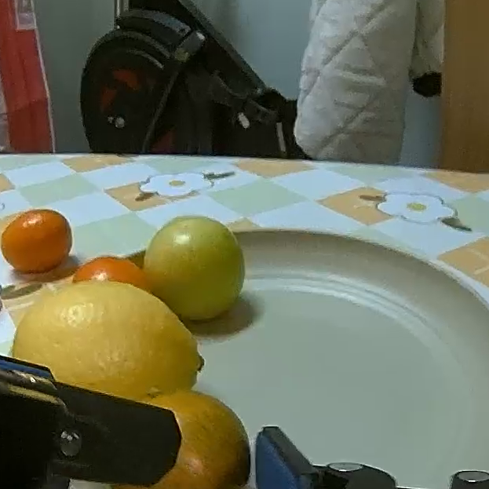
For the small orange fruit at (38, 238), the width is 4 cm.
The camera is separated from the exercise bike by 123 cm.
